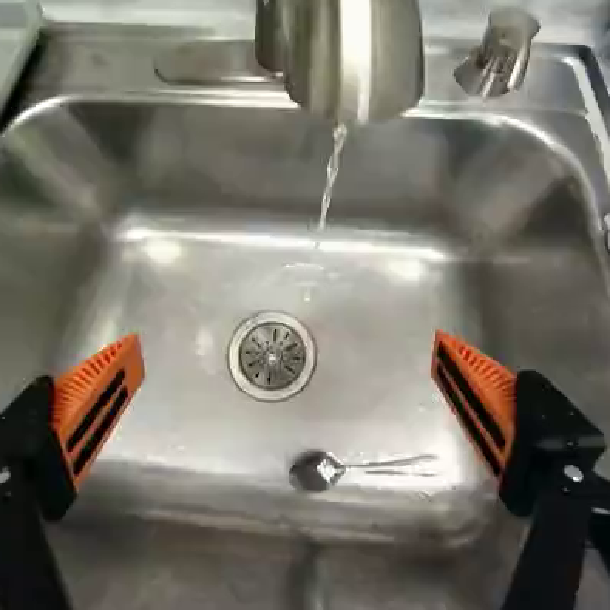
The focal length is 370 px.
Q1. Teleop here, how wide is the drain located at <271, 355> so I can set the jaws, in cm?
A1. 11.5 centimeters

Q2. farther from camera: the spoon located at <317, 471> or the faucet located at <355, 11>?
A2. The spoon

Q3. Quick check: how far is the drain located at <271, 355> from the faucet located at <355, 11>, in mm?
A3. 416 millimeters

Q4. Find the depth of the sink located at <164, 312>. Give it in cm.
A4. 49.2 centimeters

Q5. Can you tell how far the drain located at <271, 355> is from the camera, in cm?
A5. 47.8 centimeters

